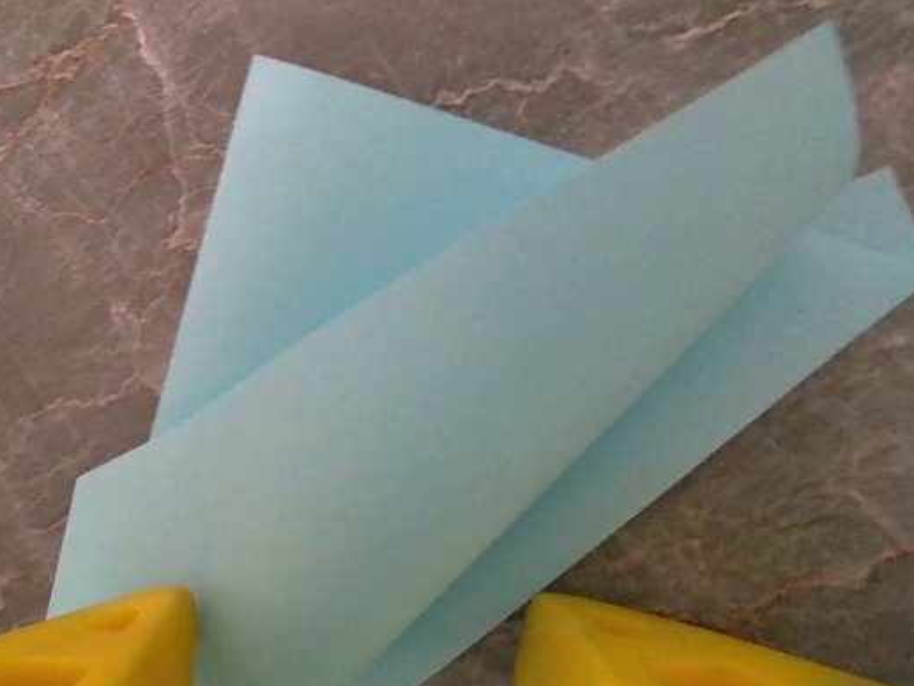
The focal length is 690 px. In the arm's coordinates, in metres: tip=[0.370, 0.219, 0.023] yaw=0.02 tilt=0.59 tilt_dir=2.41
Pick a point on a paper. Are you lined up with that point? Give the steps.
Paper: at (501, 349)
Going straight down, the gripper lands at: (370, 618)
Gap right in the picture ≈ 0.018 m
Gap up in the picture ≈ 0.038 m
Picture right, in the arm's axes = (cos(yaw), sin(yaw)) = (cos(0.02), sin(0.02)) = (1.000, 0.020)
Picture up, in the arm's axes = (-sin(yaw), cos(yaw)) = (-0.020, 1.000)
Move = gap right · picture right + gap up · picture up = 0.018 · (1.000, 0.020) + 0.038 · (-0.020, 1.000) = (0.017, 0.038) m
Goal = tip + move = (0.370, 0.219) + (0.017, 0.038) = (0.387, 0.257) m
Length of the move = √(0.017² + 0.038²) = 0.042 m
Lined up (within 0.02 m)? 0.042 ≥ 0.02, so no
